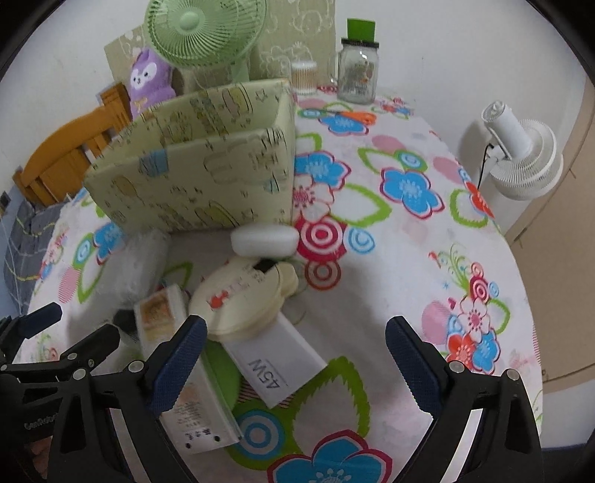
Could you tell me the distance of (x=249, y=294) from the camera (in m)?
0.15

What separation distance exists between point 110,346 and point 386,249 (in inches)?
9.15

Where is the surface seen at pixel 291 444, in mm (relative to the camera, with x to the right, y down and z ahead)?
(-3, 130, 117)

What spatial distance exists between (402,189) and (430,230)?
61mm

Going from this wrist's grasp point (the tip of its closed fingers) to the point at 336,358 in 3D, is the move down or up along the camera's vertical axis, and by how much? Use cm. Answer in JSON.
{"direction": "down", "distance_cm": 3.7}

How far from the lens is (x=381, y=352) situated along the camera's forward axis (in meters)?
0.15

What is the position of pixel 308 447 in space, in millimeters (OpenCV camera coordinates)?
(9, 132, 115)

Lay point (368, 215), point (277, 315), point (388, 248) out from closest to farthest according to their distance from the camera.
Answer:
point (277, 315) → point (388, 248) → point (368, 215)

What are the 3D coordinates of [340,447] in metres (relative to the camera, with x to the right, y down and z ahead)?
(0.030, 0.132, 0.113)

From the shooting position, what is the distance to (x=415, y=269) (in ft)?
0.60

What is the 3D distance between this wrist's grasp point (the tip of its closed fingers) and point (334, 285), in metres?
0.06

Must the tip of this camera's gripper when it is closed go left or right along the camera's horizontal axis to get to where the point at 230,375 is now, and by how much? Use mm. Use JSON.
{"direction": "left", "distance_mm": 47}

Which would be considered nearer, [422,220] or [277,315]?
[277,315]

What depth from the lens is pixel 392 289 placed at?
0.17 meters

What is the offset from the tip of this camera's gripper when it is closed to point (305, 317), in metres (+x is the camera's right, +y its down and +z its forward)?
(0.006, 0.011, 0.038)

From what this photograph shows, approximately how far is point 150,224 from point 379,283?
0.22 meters

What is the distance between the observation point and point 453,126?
503mm

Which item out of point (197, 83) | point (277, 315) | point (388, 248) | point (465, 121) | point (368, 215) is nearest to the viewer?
point (277, 315)

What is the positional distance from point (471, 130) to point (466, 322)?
2.346ft

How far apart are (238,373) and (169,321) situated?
0.06 m

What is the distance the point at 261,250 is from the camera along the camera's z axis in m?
0.17

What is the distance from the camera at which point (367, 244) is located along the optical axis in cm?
19.7

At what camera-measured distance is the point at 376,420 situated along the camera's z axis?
12.2 centimetres

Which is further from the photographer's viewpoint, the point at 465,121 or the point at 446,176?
the point at 465,121

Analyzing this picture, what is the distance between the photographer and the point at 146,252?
0.17 meters

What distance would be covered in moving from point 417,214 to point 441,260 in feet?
0.18

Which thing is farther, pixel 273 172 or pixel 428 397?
pixel 273 172
